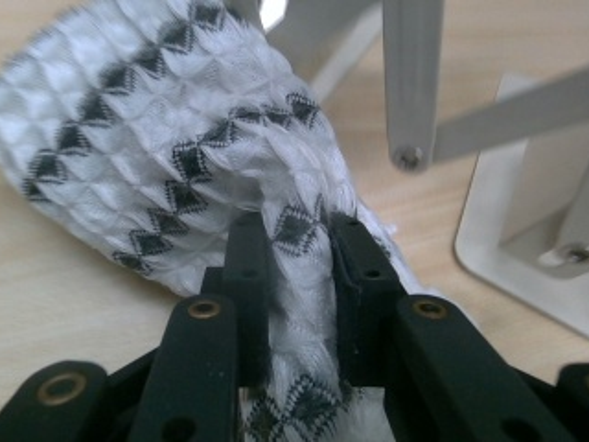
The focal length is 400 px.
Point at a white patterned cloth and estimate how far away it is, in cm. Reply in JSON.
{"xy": [148, 124], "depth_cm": 8.9}
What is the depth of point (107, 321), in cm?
13.0
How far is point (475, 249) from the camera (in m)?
0.164
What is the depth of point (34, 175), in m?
0.094
